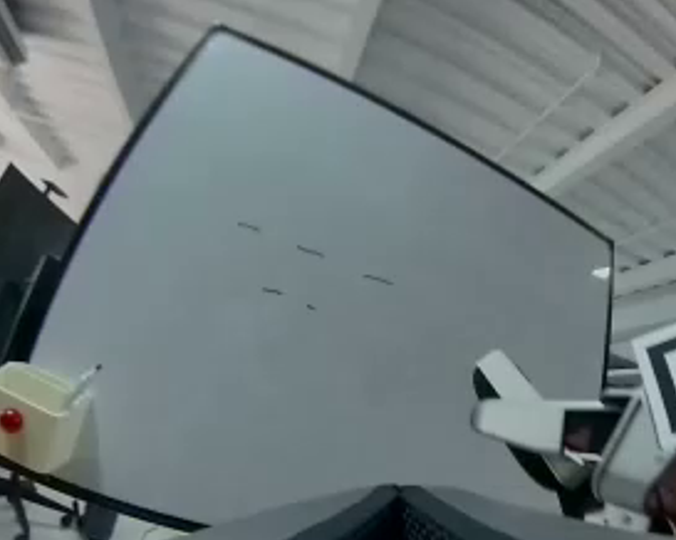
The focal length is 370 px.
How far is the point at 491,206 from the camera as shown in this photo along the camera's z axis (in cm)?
80.6

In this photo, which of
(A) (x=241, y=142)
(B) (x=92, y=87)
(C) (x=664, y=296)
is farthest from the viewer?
(B) (x=92, y=87)

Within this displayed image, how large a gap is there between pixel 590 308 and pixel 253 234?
32.55 inches

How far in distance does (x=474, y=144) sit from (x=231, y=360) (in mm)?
2502

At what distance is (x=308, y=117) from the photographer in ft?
2.410

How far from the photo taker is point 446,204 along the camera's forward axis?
30.36 inches

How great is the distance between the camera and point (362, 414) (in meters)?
0.605

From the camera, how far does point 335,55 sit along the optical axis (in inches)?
89.37

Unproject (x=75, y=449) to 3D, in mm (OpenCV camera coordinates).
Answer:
(-405, 257, 484)

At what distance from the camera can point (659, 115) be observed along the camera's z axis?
147.1 cm

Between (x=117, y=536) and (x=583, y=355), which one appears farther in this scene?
(x=117, y=536)

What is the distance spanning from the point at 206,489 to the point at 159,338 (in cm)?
24.2

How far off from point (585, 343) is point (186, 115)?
3.335ft

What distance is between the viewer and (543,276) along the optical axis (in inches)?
31.55

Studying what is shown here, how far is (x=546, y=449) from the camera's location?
17.9 centimetres

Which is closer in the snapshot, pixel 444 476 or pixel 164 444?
pixel 164 444

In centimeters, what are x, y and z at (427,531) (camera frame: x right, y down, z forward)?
(2.1, 6.6, 7.9)

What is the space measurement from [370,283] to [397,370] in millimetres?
165

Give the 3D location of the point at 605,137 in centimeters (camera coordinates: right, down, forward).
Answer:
(158.7, -85.2, 186.7)

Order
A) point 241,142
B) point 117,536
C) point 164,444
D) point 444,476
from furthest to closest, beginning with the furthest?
point 117,536 → point 241,142 → point 444,476 → point 164,444

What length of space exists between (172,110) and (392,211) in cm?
46.0

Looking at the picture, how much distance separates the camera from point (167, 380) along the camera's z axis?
0.546 m

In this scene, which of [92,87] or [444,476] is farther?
[92,87]
